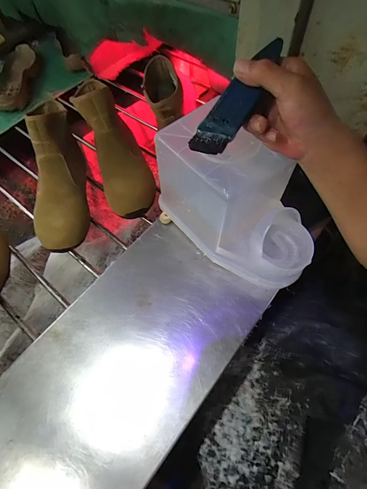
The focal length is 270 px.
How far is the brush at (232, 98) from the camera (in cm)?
28.4
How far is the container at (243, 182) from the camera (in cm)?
40.3
